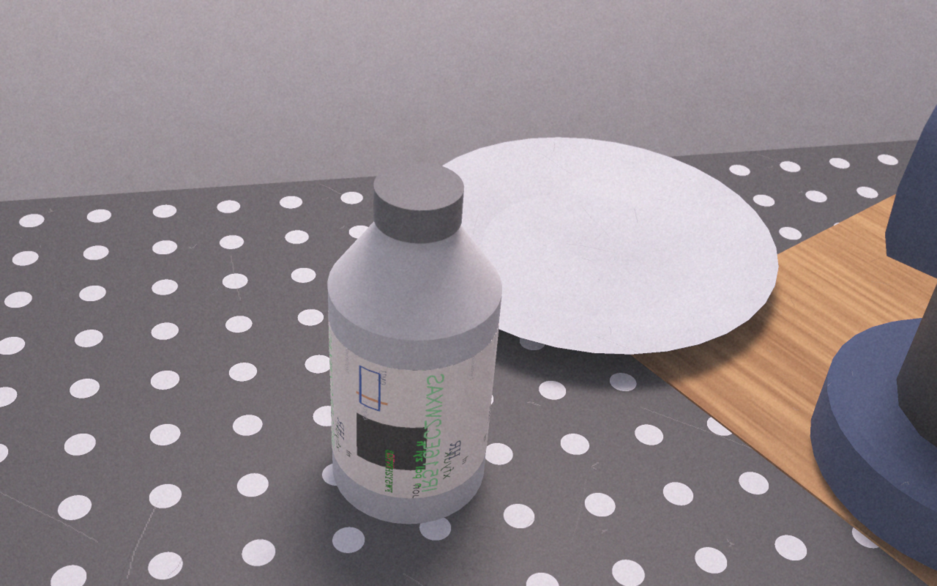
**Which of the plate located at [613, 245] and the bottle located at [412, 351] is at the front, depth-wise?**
the bottle

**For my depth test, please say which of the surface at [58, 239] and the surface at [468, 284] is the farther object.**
the surface at [58, 239]

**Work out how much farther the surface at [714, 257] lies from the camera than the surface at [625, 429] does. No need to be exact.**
89 millimeters

